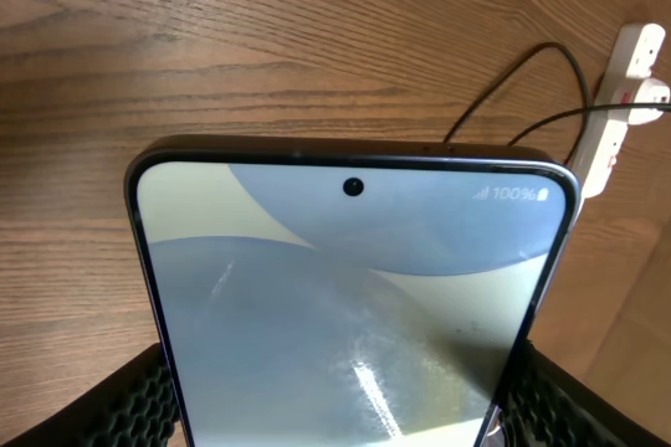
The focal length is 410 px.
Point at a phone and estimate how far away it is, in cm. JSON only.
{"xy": [349, 267], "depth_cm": 7.0}
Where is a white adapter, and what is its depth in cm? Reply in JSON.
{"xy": [640, 39], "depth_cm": 44.8}
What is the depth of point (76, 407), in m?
0.065
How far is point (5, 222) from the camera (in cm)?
23.1
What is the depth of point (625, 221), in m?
0.685
